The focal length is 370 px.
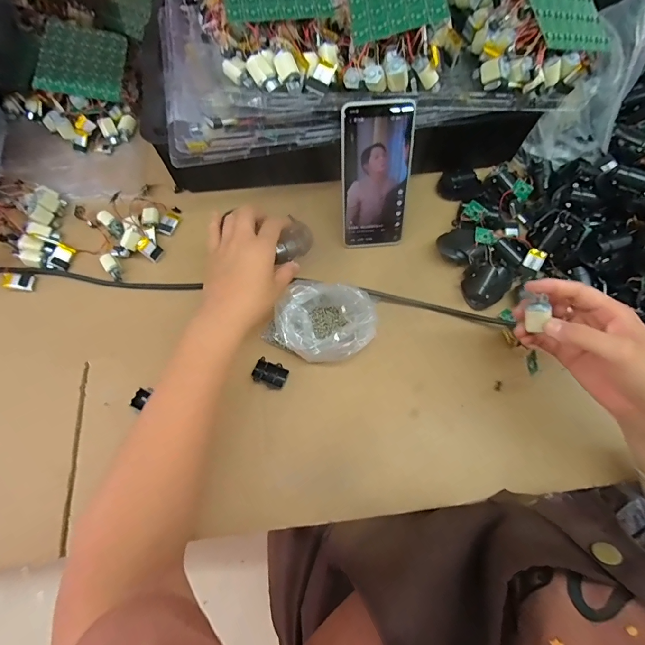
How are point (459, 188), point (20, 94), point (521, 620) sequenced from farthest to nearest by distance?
point (20, 94) > point (459, 188) > point (521, 620)

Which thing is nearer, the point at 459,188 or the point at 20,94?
the point at 459,188

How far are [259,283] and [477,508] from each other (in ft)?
0.994

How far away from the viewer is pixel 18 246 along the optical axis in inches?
18.77

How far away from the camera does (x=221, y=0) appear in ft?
1.235

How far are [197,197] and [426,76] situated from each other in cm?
33.0

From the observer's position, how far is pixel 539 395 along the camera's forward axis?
0.417 m

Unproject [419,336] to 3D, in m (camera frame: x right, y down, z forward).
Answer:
(0.122, 0.018, 0.466)

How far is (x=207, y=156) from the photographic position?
0.414m

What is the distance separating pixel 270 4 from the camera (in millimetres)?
375

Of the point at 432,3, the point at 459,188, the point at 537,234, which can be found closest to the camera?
the point at 432,3

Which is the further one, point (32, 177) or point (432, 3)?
point (32, 177)

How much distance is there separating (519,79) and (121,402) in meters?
0.555

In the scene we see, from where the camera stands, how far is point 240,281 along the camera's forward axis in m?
0.376

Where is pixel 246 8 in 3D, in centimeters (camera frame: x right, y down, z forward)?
(-7.6, -31.4, 37.2)

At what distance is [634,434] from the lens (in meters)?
0.327

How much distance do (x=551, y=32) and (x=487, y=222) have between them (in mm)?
197

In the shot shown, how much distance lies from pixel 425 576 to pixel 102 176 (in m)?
0.637

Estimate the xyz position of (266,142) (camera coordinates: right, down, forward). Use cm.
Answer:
(-6.2, -20.0, 41.3)

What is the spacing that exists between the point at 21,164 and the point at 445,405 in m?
0.695

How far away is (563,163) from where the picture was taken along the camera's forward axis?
51.6 centimetres

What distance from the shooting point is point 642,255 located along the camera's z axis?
42.4cm
